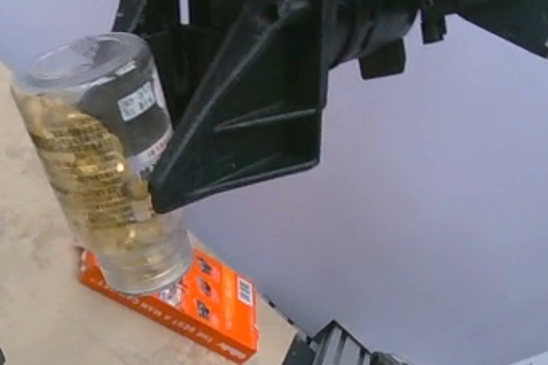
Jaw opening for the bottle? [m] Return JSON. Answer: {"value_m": 0.044}
